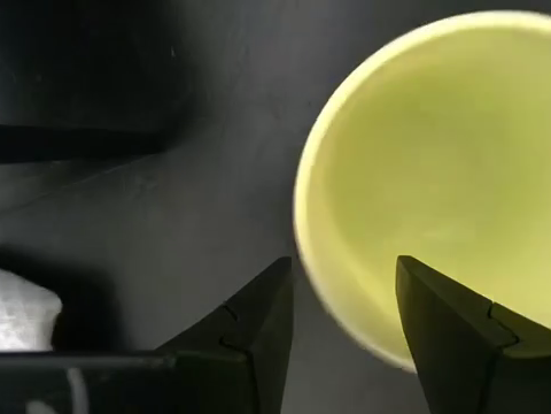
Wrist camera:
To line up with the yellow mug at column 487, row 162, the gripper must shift right.
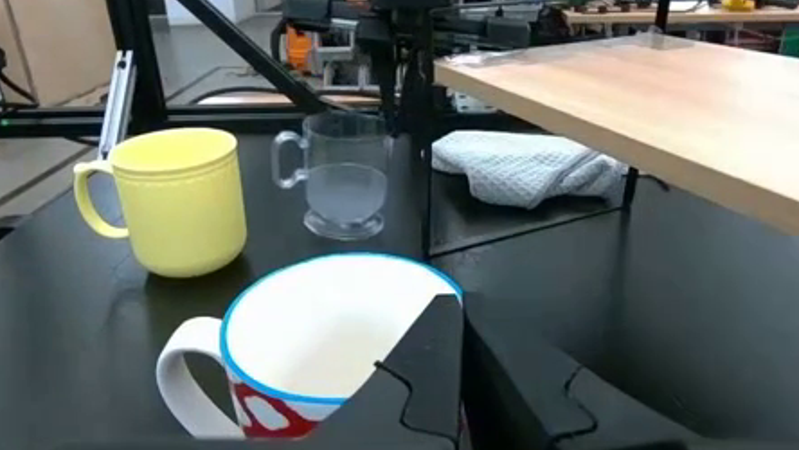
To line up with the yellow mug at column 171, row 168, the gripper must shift left.
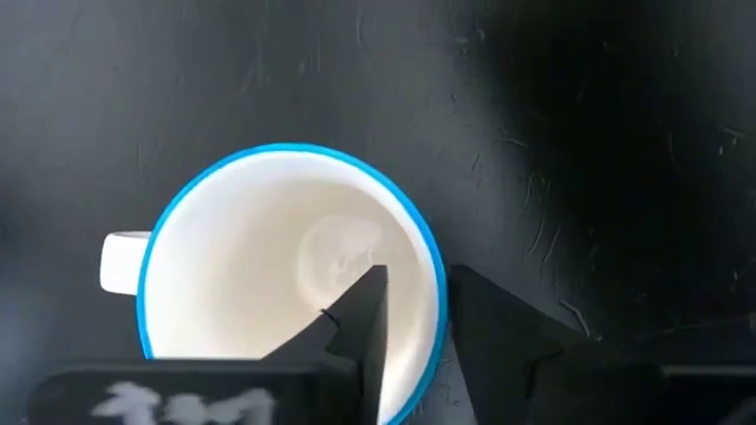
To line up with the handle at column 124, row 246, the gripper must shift left.
